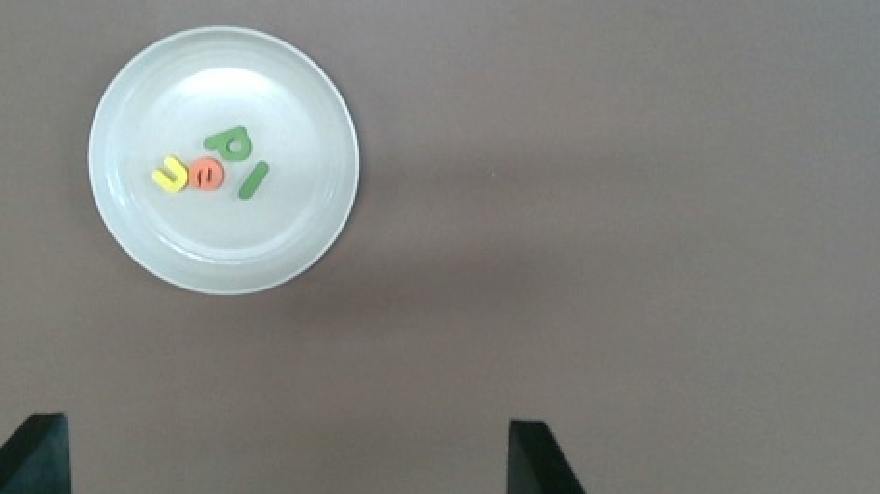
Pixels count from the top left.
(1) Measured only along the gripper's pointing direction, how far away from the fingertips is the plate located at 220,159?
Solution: Around 40.8 centimetres
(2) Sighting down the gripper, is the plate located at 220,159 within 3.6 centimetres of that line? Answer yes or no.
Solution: No
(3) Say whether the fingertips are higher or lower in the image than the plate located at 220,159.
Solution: Lower
